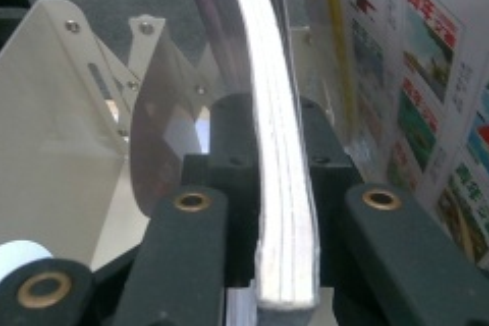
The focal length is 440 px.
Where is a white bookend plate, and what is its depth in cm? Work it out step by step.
Location: (35, 151)
Opposite edges: (2, 243), (83, 15)
Apparent size = √((83 − 2)² + (243 − 15)²) = 242 px
Real size ≈ 13.9 cm
Depth = focal length × real size / apparent size = 440 × 13.9 / 242 = 25.3 cm
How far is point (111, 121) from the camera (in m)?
0.35
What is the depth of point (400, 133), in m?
0.16
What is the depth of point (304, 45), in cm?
24.7
